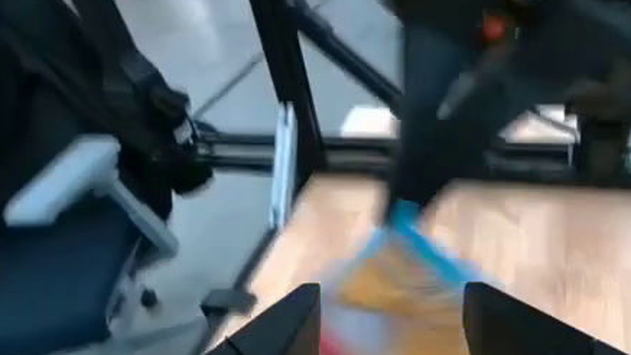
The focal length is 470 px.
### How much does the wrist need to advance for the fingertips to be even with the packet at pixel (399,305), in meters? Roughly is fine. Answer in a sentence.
Only counting the approach direction, the packet at pixel (399,305) is forward of the fingertip plane by 0.03 meters.

